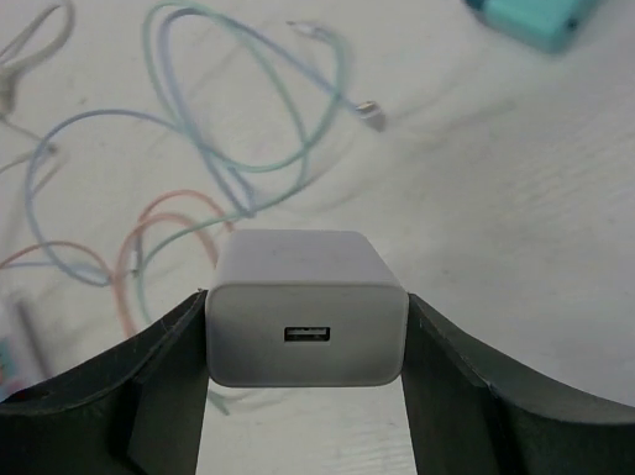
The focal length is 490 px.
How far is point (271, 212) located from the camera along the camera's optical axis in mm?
299

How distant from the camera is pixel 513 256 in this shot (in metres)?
0.22

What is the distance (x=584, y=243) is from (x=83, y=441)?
8.12 inches

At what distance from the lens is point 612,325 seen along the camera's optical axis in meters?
0.20

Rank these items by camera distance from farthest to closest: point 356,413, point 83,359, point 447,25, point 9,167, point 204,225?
point 9,167, point 83,359, point 204,225, point 356,413, point 447,25

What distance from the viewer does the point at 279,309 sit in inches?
4.98

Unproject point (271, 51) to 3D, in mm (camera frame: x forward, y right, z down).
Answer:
(298, -28, -114)

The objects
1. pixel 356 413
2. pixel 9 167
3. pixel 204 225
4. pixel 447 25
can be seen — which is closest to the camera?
pixel 447 25

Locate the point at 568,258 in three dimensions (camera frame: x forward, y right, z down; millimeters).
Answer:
(210, 109, 9)

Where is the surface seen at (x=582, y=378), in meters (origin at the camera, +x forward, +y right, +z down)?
(0.207, 0.114, 0.061)

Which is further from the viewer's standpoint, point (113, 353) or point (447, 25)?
point (447, 25)

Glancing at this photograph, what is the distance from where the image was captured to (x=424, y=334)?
111mm

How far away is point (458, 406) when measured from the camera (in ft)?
0.28

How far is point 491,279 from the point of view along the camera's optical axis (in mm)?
228

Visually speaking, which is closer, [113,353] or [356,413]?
[113,353]

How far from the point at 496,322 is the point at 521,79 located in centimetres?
11.2

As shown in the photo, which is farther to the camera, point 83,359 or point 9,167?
point 9,167

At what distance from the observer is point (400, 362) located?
130 millimetres

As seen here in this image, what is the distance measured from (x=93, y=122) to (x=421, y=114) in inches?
11.21

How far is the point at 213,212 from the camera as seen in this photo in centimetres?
32.5

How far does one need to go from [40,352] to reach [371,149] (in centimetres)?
37.7

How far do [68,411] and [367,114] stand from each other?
0.751 ft

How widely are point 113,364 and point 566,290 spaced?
190 mm
